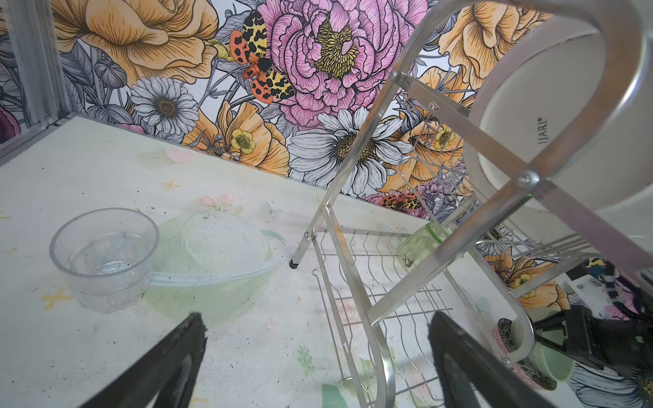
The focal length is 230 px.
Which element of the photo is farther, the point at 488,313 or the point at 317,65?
the point at 488,313

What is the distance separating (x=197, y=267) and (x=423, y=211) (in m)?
0.732

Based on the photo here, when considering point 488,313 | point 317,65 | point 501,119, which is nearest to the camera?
point 501,119

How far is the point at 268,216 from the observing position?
19.01 inches

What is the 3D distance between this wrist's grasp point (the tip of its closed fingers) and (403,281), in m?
0.136

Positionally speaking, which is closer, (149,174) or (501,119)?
(501,119)

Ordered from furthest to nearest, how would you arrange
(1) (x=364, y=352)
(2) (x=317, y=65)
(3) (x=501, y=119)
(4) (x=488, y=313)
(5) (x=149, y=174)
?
(4) (x=488, y=313) > (2) (x=317, y=65) > (5) (x=149, y=174) > (1) (x=364, y=352) > (3) (x=501, y=119)

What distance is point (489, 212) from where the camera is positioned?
0.494ft

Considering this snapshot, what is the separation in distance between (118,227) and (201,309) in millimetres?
141

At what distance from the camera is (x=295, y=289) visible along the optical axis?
15.42 inches

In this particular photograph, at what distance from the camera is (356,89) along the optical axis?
1.725ft

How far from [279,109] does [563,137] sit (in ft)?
1.606

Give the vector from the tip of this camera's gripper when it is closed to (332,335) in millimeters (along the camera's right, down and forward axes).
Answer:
(22, 146, 255)

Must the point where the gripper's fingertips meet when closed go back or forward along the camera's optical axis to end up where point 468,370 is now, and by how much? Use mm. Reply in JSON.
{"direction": "back", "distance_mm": 21}

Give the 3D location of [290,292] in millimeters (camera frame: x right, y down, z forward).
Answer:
(-46, 150, 384)

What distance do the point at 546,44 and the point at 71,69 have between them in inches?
28.14

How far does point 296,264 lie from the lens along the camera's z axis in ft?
1.373

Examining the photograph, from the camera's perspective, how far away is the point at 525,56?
21.0cm

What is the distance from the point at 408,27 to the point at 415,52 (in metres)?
0.317

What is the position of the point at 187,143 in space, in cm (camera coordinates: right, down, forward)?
(-31.5, -12.0, 55.4)

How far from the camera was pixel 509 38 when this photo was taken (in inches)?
19.85

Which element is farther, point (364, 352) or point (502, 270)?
point (502, 270)

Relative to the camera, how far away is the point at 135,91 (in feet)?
1.552

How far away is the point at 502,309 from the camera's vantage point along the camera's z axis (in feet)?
2.031

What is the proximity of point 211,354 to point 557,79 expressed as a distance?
44.0 centimetres

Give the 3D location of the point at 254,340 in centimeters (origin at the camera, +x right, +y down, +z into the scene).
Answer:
(-8.6, 18.4, 31.2)

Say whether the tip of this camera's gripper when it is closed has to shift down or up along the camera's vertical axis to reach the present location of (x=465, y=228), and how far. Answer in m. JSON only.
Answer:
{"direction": "up", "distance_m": 0.030}
